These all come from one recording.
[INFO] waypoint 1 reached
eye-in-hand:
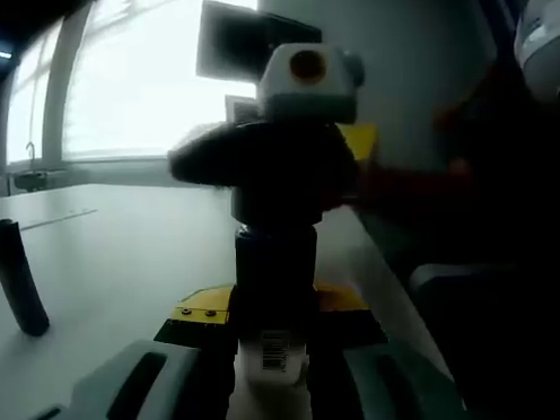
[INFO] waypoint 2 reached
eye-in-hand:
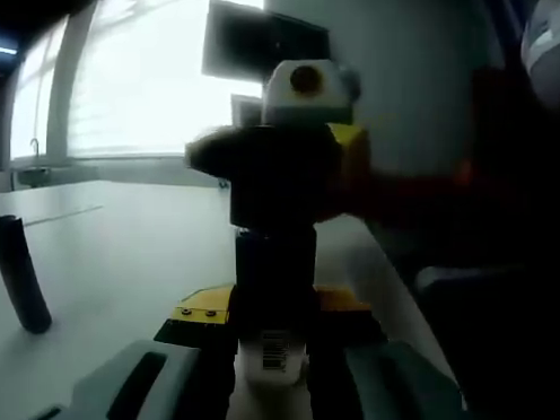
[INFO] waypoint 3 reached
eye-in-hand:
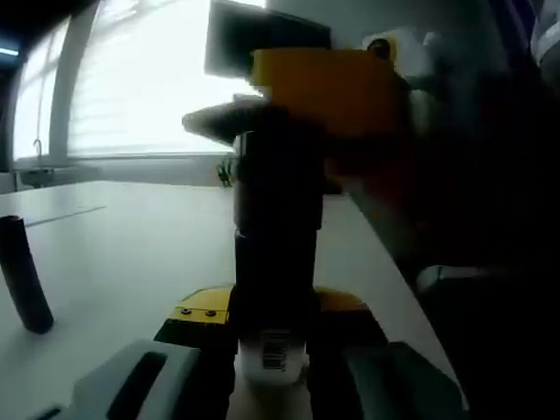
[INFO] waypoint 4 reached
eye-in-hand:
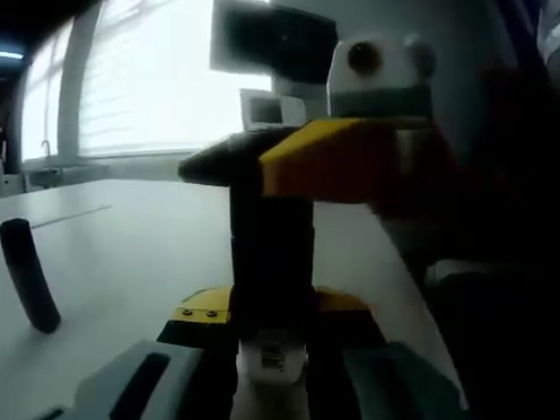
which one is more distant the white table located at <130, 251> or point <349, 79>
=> the white table located at <130, 251>
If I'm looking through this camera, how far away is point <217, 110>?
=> around 1222 millimetres
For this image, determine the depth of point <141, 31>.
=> around 1206 millimetres
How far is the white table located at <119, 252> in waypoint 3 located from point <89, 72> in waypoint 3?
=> around 2190 millimetres
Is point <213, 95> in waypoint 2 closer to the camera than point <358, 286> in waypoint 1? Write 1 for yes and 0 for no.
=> 0
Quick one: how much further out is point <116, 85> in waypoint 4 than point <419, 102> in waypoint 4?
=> around 1205 millimetres
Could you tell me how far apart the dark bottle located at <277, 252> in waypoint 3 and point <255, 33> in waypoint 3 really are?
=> around 1060 millimetres
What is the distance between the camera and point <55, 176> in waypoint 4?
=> around 1183 millimetres
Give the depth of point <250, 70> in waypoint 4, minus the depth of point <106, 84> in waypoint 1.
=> -415 millimetres
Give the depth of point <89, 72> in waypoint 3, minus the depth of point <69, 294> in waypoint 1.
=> 1188 millimetres
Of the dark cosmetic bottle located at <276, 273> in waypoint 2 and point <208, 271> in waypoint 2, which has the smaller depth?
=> the dark cosmetic bottle located at <276, 273> in waypoint 2
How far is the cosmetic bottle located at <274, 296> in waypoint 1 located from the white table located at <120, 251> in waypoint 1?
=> around 261 millimetres
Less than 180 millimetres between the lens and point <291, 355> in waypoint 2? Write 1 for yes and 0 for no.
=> 1
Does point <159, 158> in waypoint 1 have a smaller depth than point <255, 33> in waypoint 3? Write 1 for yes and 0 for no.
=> 0
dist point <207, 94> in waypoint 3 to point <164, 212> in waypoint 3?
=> around 1006 millimetres
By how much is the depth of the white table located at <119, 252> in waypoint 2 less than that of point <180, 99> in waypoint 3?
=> 985 millimetres
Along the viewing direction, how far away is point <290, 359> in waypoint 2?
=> around 100 millimetres
